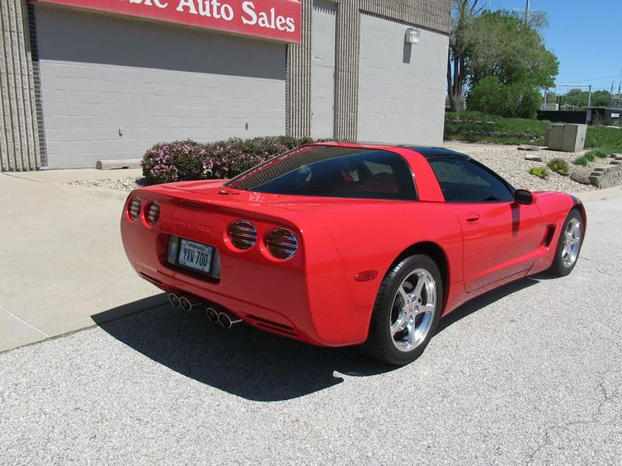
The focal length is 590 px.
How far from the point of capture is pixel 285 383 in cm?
349

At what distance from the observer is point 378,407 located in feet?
10.5

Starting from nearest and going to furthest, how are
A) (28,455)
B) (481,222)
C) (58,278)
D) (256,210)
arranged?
(28,455) < (256,210) < (481,222) < (58,278)

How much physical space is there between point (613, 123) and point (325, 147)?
6161 cm

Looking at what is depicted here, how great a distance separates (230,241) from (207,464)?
3.85 feet

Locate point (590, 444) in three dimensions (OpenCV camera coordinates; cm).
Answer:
(138, 105, 287)

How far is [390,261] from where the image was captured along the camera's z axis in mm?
3380

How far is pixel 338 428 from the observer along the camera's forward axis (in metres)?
3.00

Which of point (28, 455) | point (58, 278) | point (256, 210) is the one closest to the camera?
point (28, 455)

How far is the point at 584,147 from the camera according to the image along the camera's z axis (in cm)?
2249

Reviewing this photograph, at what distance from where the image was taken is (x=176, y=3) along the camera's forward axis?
12.7m

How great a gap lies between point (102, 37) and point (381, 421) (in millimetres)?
11175

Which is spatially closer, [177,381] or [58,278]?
[177,381]

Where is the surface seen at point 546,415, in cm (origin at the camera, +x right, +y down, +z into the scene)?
(127, 98, 314)

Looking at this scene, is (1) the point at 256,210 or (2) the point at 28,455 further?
(1) the point at 256,210

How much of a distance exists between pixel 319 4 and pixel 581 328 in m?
14.4

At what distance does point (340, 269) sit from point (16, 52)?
1005cm

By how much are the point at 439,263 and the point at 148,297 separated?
2.41 metres

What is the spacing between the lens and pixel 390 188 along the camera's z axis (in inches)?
151

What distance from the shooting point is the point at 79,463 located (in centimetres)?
269

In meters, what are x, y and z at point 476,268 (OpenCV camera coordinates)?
(1.19, 0.26, 4.21)

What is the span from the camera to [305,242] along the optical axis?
2993mm

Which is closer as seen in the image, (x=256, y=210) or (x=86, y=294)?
(x=256, y=210)
